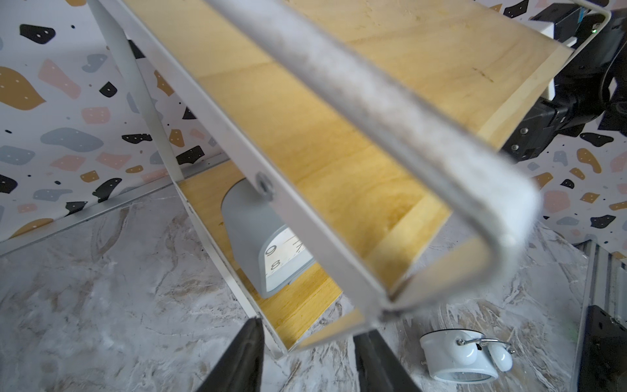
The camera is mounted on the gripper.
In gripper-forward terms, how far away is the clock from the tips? ~2.1 inches
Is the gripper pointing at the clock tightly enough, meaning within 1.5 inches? yes
